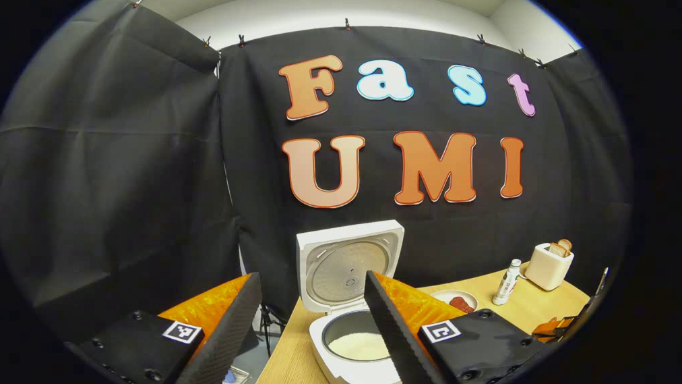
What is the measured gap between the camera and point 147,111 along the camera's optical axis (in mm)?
415

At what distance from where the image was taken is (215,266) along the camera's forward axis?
2.218 feet

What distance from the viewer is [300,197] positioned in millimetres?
825

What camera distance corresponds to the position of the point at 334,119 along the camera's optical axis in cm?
77.9

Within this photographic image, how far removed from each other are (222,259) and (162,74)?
849 millimetres

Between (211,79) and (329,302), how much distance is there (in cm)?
109.1

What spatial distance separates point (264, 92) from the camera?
2.565 ft

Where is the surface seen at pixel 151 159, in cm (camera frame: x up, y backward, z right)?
(10.5, -44.0, -54.8)

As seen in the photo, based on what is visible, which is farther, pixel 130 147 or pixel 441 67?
pixel 441 67

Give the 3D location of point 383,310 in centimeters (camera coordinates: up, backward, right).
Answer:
(-7.9, -10.8, 2.8)

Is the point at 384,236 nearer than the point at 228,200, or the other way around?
the point at 384,236

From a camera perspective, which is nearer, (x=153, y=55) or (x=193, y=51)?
(x=153, y=55)

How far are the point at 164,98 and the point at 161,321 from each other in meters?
0.798

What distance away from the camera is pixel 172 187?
0.523m

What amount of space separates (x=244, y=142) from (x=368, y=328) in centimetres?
87.6

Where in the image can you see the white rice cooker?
(352,375)

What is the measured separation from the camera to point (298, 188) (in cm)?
82.2

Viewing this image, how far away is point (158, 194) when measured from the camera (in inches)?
18.21
